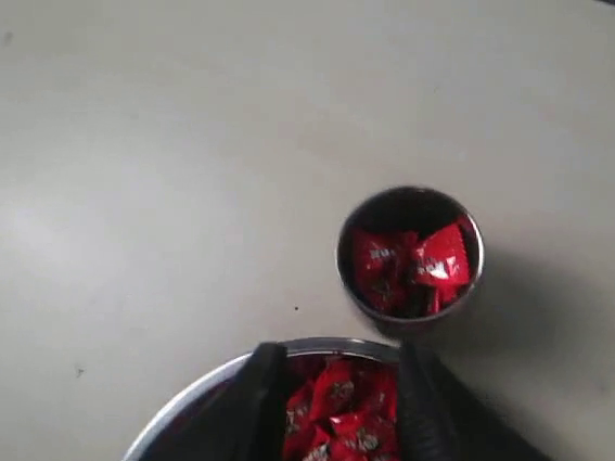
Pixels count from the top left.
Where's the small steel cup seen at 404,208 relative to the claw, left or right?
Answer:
right
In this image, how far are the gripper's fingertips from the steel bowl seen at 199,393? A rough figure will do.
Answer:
7 in
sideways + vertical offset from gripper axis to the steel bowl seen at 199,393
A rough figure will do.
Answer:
left 3 in, down 4 in
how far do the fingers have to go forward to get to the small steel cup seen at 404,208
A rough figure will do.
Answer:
6 in
